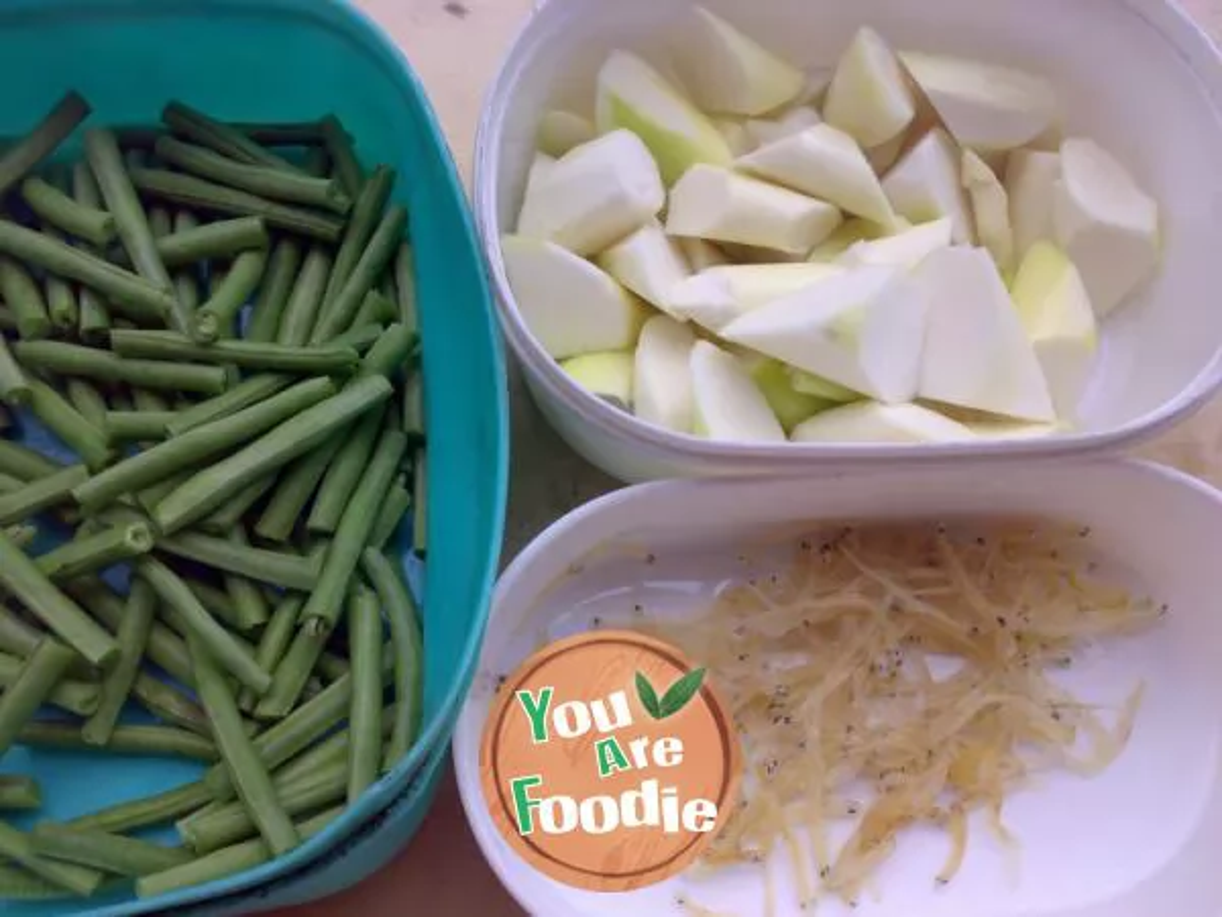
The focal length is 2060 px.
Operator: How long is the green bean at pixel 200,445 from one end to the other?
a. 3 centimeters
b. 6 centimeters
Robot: b
